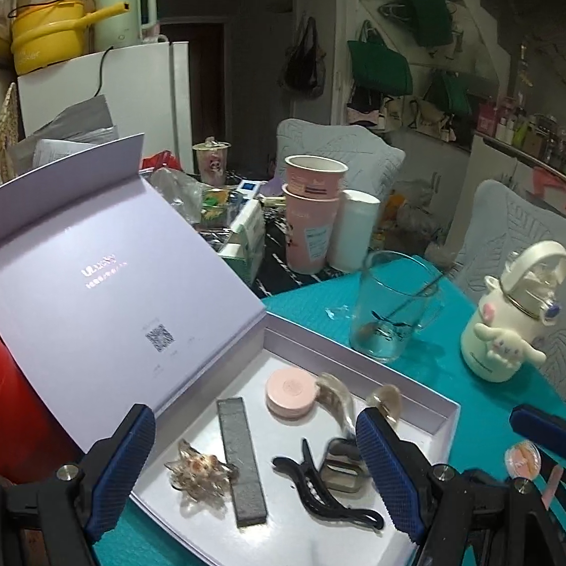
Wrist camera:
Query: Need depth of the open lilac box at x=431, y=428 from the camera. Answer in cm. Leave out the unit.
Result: 26.7
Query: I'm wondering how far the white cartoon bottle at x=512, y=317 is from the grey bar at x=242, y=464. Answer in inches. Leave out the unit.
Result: 12.7
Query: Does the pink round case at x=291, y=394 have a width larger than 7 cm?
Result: No.
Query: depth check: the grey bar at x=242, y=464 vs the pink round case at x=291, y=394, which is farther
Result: pink round case
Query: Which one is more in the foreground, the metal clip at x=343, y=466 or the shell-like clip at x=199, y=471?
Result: shell-like clip
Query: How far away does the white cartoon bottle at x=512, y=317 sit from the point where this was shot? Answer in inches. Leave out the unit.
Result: 10.0
